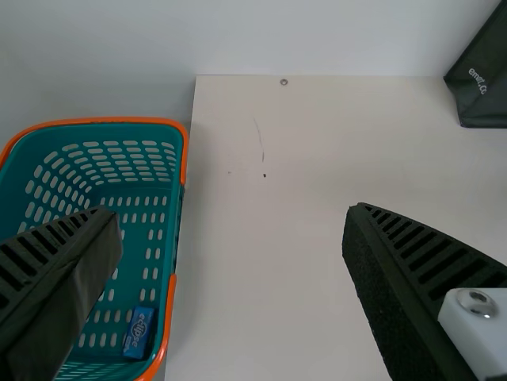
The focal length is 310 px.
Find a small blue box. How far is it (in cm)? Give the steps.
Position in the image: (138, 333)
Endpoints: (127, 329), (149, 335)
Span in pixels = √((149 − 127)² + (335 − 329)²) = 23 px
Physical span ≈ 3.8 cm
Depth = focal length × physical span / span in pixels = 310 × 3.8 / 23 = 51.2 cm
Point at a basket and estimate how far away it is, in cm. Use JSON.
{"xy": [64, 167], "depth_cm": 54.5}
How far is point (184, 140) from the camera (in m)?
0.456
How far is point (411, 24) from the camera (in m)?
0.513
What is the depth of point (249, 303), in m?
0.412
